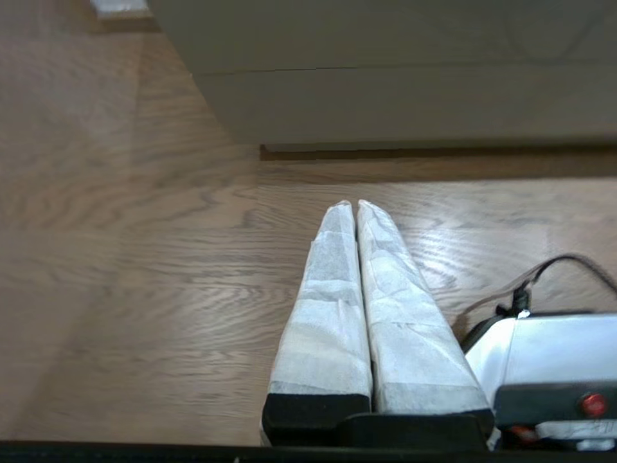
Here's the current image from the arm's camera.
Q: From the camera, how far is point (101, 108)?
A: Roughly 40.8in.
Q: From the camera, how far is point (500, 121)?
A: Roughly 30.0in.
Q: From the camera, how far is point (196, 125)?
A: Roughly 39.5in.
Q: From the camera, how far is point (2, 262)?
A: Roughly 38.1in.
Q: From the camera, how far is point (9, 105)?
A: Roughly 41.8in.
